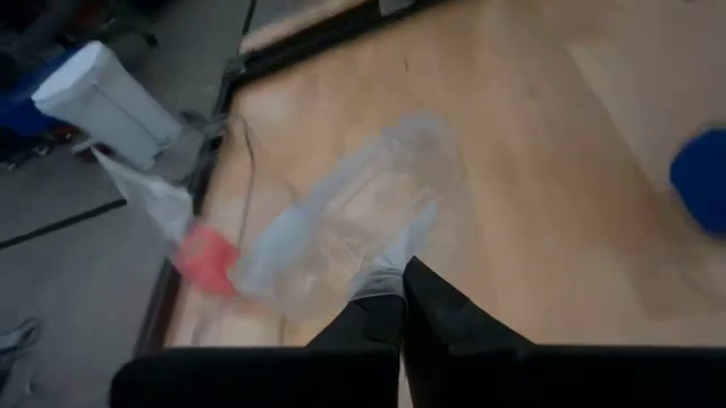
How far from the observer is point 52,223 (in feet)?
7.82

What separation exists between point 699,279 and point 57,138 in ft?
12.88

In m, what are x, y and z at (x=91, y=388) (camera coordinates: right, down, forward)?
(-1.139, 0.752, 1.510)

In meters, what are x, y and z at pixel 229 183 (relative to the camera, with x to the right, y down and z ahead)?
(-0.184, -0.033, 0.498)

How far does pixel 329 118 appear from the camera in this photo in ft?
1.59

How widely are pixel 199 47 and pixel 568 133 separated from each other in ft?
11.03

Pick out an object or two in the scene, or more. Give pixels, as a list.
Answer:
- clear plastic bag (342, 221)

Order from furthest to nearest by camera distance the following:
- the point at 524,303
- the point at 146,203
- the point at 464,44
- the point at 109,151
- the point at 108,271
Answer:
the point at 109,151
the point at 108,271
the point at 464,44
the point at 146,203
the point at 524,303

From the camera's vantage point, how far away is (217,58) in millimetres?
2751

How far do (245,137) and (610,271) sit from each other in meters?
0.48

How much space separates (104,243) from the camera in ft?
6.64

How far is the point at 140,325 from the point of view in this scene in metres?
0.40

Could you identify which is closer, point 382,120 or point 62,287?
point 382,120

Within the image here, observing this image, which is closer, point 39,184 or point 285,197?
point 285,197

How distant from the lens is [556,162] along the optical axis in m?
0.32

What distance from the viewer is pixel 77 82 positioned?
5.957 ft

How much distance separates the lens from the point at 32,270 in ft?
7.16

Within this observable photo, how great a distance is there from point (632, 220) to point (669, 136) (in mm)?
84
